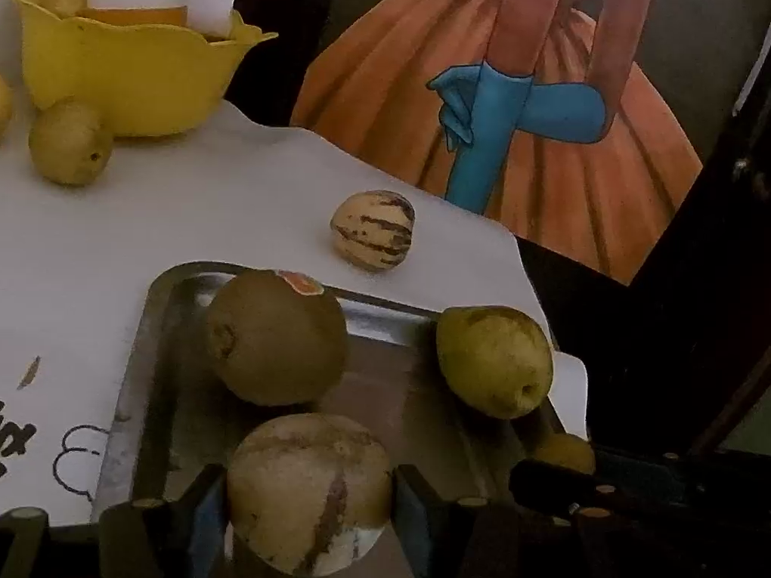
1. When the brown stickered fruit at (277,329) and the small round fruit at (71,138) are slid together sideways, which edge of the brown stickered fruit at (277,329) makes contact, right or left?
left
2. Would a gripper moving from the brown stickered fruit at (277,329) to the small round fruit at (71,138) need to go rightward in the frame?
no
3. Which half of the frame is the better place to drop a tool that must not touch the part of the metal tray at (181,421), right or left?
right
